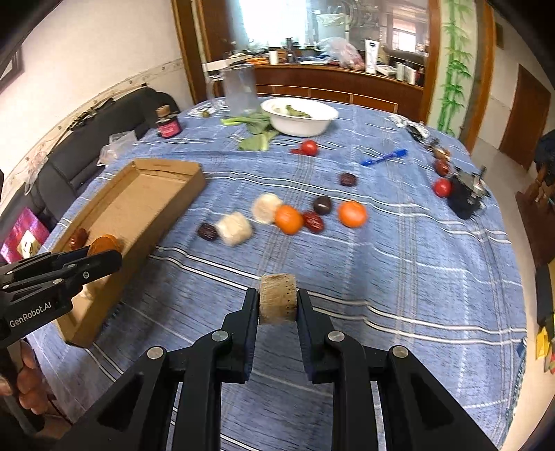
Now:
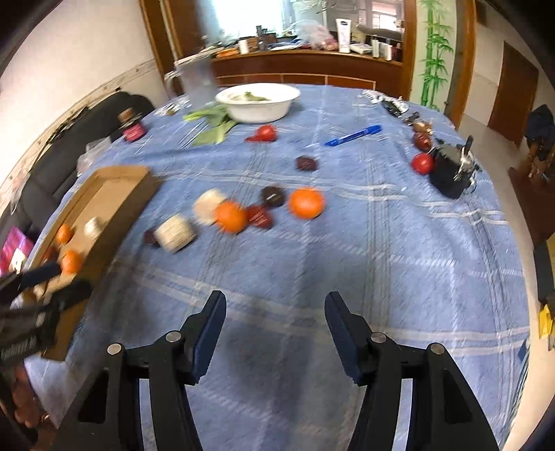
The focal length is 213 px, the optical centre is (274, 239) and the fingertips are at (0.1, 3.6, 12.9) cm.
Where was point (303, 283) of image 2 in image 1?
[350, 281]
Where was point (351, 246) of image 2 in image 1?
[386, 252]
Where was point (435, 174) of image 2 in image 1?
[452, 197]
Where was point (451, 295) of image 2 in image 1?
[463, 297]
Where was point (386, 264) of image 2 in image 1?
[414, 268]
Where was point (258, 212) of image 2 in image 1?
[311, 218]
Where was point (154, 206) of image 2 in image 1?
[202, 203]
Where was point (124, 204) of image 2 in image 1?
[176, 197]
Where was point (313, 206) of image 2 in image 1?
[360, 217]
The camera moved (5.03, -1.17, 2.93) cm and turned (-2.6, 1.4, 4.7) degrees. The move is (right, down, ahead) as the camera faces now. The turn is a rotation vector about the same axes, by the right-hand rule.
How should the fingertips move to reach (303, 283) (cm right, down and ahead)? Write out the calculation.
Match in image 1: (350, 281)
Lens distortion: too large to triangulate
Depth ≈ 17.5 cm
Right of the camera = (x − centre x) × depth ÷ focal length = (303 − 274) × 17.5 ÷ 213 = 2.4 cm
Down from the camera = (y − centre y) × depth ÷ focal length = (283 − 239) × 17.5 ÷ 213 = 3.6 cm
Offset = (right, down, depth) − fingertips = (2.4, 3.6, 17.5) − (0.1, 3.6, 12.9) = (2.3, 0.0, 4.6) cm
Is that point where the fingertips would close? no
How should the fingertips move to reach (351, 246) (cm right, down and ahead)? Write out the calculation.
Match in image 1: (386, 252)
Lens distortion: too large to triangulate
Depth ≈ 19.0 cm
Right of the camera ≈ 7.2 cm
Down from the camera ≈ 0.7 cm
Offset = (right, down, depth) − fingertips = (7.2, 0.7, 19.0) − (0.1, 3.6, 12.9) = (7.1, -2.9, 6.1) cm
Is that point where the fingertips would close? no
